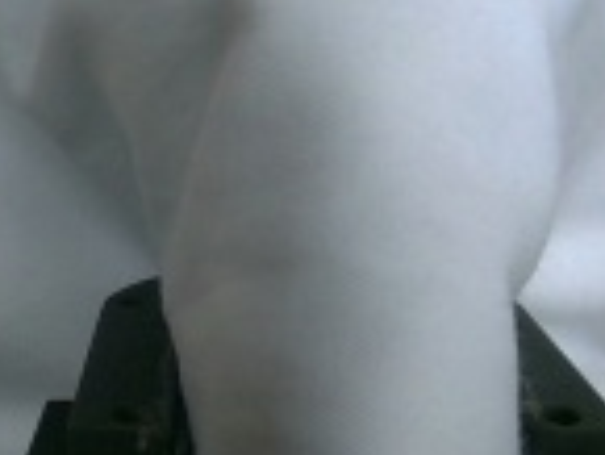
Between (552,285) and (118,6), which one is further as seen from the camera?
(552,285)

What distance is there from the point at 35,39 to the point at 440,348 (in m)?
0.06

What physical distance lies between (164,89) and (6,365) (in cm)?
4.4

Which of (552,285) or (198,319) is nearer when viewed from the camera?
(198,319)

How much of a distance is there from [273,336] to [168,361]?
0.02m

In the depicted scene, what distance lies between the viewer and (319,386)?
2.67 inches

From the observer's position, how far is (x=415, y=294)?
0.07 m

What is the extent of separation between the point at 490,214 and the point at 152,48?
0.04m

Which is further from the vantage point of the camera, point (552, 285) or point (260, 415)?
point (552, 285)

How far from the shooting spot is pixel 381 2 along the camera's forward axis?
7.3 centimetres

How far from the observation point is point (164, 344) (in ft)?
0.29

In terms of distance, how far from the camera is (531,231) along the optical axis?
2.98 inches

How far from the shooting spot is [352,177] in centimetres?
6.9

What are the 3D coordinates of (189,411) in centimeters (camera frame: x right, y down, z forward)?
(-1.0, 1.6, 7.8)

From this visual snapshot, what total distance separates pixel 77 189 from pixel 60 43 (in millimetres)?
19

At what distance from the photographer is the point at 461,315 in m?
0.07

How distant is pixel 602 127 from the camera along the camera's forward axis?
10.8 centimetres

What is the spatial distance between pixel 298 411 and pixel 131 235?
4.8 cm

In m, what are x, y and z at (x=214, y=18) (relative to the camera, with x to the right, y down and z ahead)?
(-0.008, -0.018, 0.078)

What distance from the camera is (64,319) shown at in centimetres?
10.8

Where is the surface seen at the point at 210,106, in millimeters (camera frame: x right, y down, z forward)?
(-8, -10, 78)
